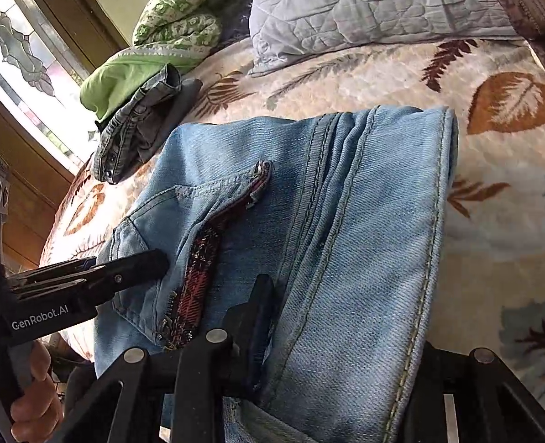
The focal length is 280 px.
**Which lies at the greater depth: point <398, 335> or point <105, 150>?**
point <105, 150>

**Is point <272, 122> farther from the camera than point <207, 344>, or is it the other way around?**
point <272, 122>

**What is the Euclidean distance between point <481, 199> and point <272, 122>?**
176 mm

